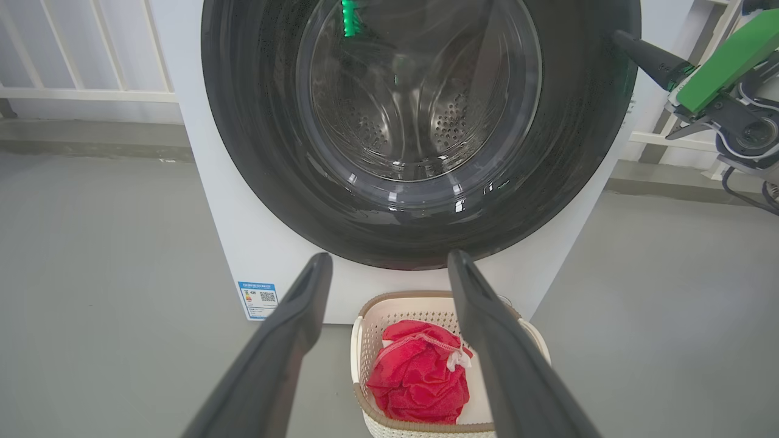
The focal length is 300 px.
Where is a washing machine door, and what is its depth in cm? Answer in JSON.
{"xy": [255, 152], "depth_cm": 36.4}
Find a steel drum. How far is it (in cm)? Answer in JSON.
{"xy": [419, 115], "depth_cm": 40.3}
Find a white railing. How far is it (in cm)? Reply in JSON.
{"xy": [79, 95], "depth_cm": 106.1}
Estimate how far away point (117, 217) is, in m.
0.882
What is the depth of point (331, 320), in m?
0.593
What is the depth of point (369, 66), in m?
0.368
